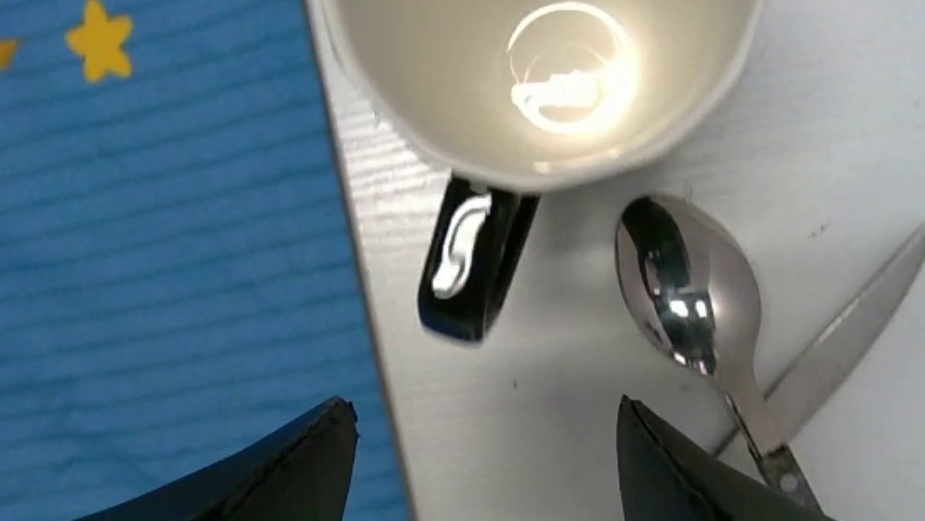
Quick question: if the gripper goes left, does it move away from the mug near 539,63? Write 1 for yes and 0 for no.

1

Lateral alignment with the spoon near 689,286: which direction should the gripper move?

right

For moving the cloth near 170,308 to the mug near 539,63, state the direction in the image: up or down.

up

The cloth near 170,308 stays put; if you carried the spoon near 689,286 there, would you move it right or left across the image?

left

With respect to the mug near 539,63, does the spoon near 689,286 appear down or up in the frame?

down

